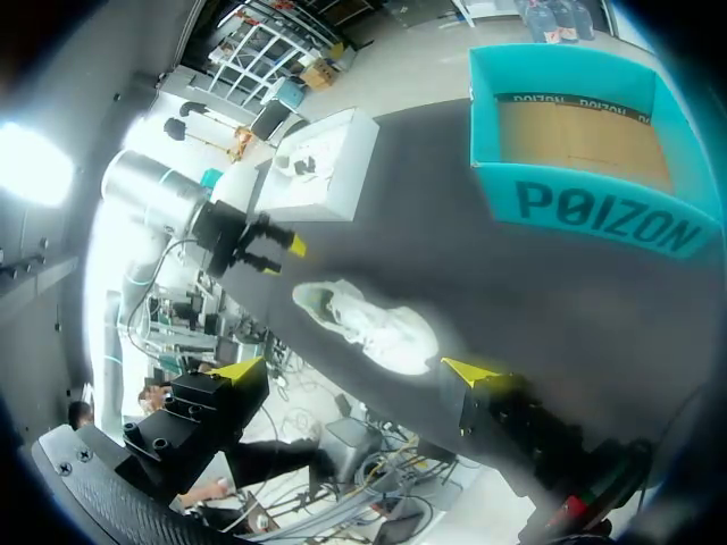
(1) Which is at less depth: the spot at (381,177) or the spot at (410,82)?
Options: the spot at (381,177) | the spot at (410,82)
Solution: the spot at (381,177)
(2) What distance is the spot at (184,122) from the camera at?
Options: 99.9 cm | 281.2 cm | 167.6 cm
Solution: 281.2 cm
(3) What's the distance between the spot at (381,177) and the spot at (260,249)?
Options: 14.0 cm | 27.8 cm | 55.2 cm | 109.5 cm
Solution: 55.2 cm
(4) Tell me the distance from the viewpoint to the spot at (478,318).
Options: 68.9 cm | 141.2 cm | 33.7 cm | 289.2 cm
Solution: 33.7 cm
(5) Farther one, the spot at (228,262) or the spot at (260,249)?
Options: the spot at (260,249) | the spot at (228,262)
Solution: the spot at (260,249)
